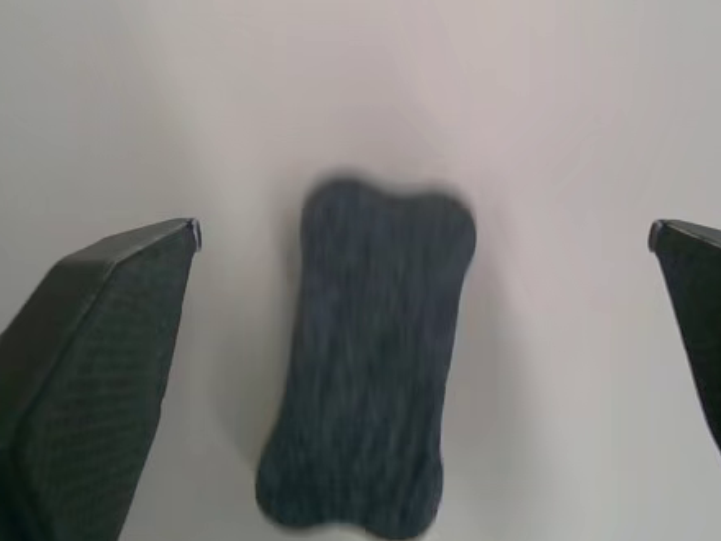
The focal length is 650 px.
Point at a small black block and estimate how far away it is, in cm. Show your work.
Location: (364, 353)
Opposite edges: (343, 523), (395, 189)
Size in pixels = √((395 − 343)² + (523 − 189)²) = 338 px
Real size ≈ 6.5 cm
Distance = focal length × real size ÷ size in pixels = 650 × 6.5 ÷ 338 = 12.5 cm
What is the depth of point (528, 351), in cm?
13.9
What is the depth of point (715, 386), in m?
0.083
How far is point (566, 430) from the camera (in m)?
0.133
